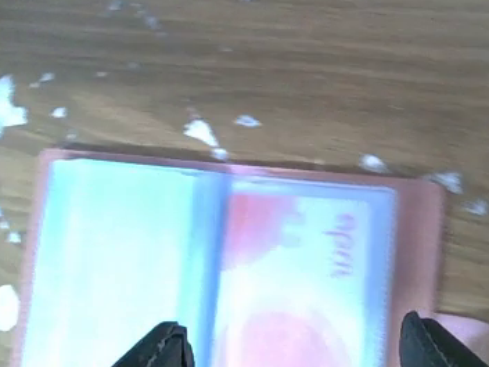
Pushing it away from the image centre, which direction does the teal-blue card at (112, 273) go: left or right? Left.
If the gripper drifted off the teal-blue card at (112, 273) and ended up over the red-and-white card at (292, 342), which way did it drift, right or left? Right.
